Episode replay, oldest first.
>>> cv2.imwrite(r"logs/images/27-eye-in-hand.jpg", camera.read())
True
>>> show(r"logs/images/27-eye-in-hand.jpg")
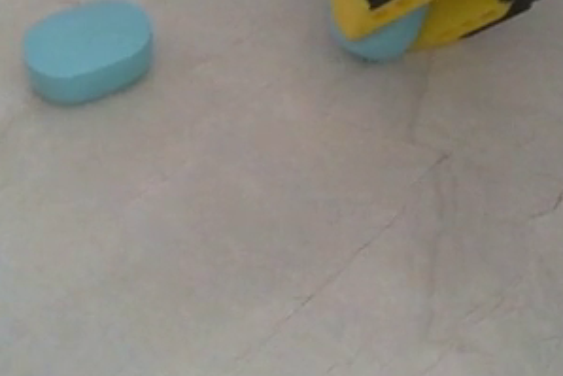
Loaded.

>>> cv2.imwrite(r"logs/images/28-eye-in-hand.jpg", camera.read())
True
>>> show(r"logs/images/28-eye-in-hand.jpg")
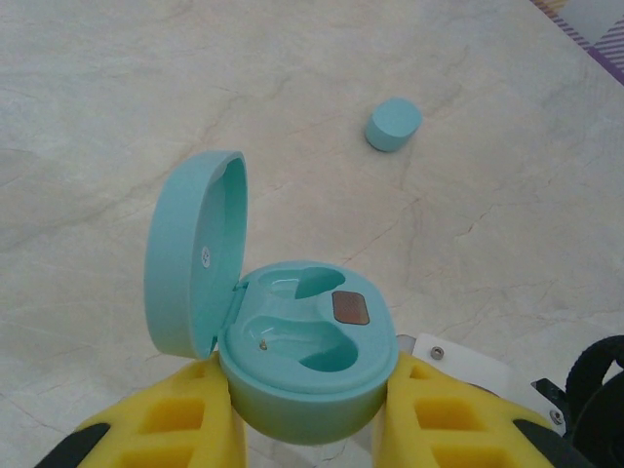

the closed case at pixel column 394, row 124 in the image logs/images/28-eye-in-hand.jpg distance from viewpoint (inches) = 13.6
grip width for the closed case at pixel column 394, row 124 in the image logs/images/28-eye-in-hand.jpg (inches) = 1.6
